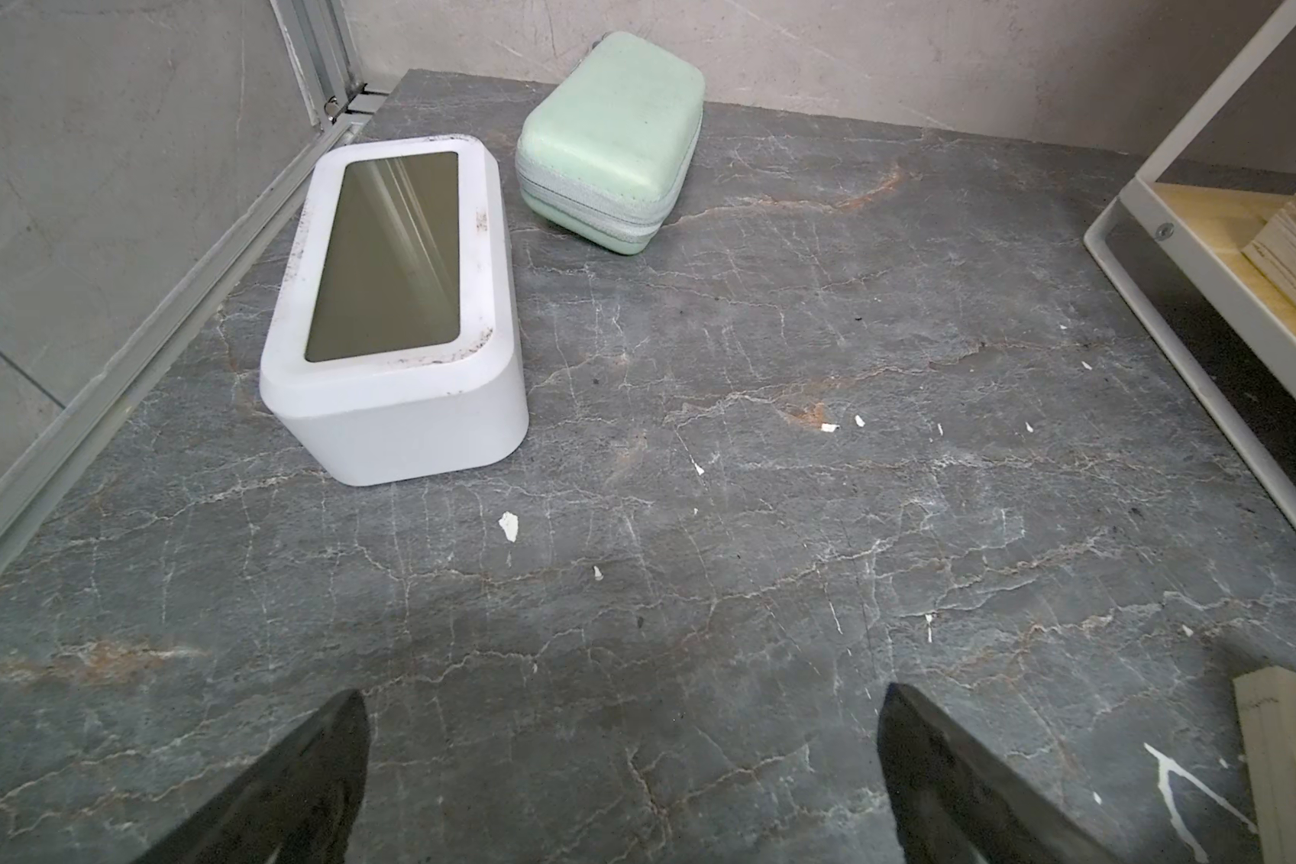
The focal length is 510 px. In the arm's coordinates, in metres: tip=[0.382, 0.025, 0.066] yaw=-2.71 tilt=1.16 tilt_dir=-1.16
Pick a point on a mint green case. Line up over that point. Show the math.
Mint green case: pixel (612, 156)
Going straight down, the gripper lands at: (612, 780)
Gap right in the image: about -0.002 m
Gap up in the image: about 0.216 m
Image right, in the arm's axes = (cos(yaw), sin(yaw)) = (cos(-2.71), sin(-2.71)) = (-0.908, -0.418)
Image up, in the arm's axes = (-sin(yaw), cos(yaw)) = (0.418, -0.908)
Move = gap right * image right + gap up * image up = -0.002 * (-0.908, -0.418) + 0.216 * (0.418, -0.908) = (0.092, -0.195) m
New position = tip + move = (0.382, 0.025) + (0.092, -0.195) = (0.474, -0.170) m
Length of the move = sqrt(0.092^2 + (-0.195)^2) = 0.216 m
Already lined up (within 0.02 m)? 0.216 >= 0.02, so no
